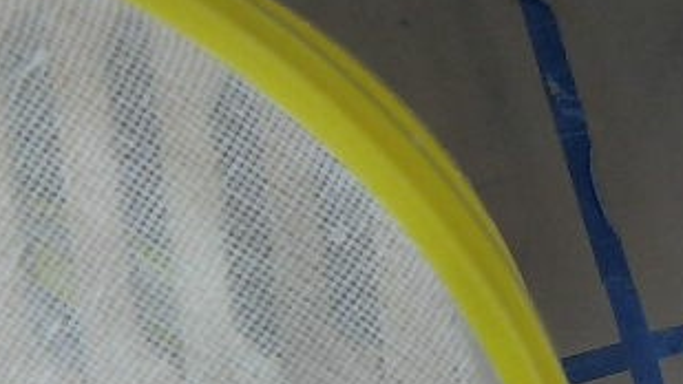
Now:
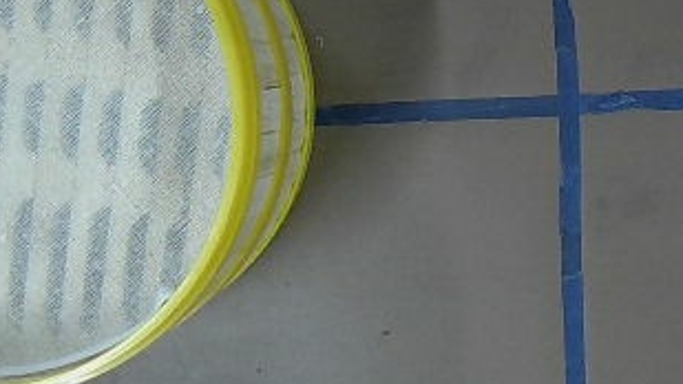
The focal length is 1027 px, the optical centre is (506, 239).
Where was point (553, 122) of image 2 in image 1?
[624, 379]
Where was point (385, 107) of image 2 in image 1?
out of view
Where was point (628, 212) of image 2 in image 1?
out of view
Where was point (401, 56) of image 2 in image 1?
hidden
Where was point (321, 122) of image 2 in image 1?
out of view
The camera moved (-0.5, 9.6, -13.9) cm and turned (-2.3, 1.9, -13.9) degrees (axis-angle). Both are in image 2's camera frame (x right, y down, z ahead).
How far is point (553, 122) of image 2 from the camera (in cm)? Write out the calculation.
In image 1: (624, 379)
Lens distortion: small
Corrected for the turn = (624, 379) rotated by (2.3, -1.9, 13.9) degrees = (558, 357)
Parallax in y = 357 − 122 = 235 px
Pixels from centre = 357 − 239 = 118 px
Depth = (focal length × move down − pixels from centre × move ahead) / parallax = (1027 × 9.6 − 118 × (-13.9)) / 235 = (9859.2 − (-1640.2)) / 235 = 11499.4 / 235 = 48.9 cm
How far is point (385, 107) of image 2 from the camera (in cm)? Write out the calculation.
In image 1: out of view, so can't triangulate
Depth by eye ≈ 48.9 cm
